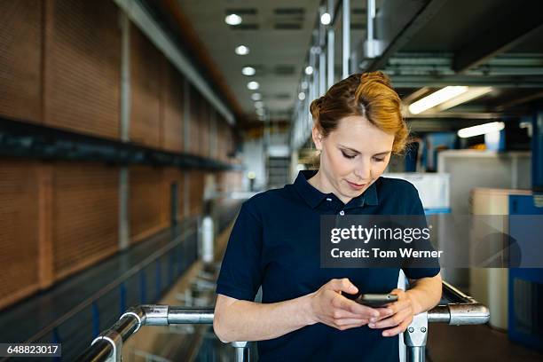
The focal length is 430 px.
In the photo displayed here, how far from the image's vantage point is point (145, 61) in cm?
1155

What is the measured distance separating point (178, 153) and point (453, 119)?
11.6 m

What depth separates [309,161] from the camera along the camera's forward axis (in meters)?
1.55

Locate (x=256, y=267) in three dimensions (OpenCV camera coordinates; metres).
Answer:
(-0.04, 0.24, 1.22)

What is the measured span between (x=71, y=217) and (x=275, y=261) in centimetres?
747

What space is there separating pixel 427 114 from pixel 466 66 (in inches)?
12.2

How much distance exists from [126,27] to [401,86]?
362 inches

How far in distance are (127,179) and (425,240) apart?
9.97 m

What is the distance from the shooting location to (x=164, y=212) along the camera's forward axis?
14062 mm

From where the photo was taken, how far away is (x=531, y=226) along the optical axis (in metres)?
1.25

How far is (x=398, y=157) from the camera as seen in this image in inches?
59.2

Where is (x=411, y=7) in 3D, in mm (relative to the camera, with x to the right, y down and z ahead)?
(584, -725, 1797)

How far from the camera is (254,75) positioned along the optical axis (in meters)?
16.8

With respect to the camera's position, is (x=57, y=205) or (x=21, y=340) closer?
(x=21, y=340)

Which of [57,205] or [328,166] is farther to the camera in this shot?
[57,205]

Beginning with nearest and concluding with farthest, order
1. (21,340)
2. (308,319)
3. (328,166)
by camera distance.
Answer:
(308,319), (328,166), (21,340)

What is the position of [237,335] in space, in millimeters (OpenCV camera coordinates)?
(-90, 407, 1132)

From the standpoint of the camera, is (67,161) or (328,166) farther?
(67,161)

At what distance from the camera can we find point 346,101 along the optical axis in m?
1.13

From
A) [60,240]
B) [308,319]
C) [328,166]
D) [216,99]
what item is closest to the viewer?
[308,319]

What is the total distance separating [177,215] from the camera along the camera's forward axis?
15.7m

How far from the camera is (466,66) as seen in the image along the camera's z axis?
220cm

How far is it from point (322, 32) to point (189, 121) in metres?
12.3
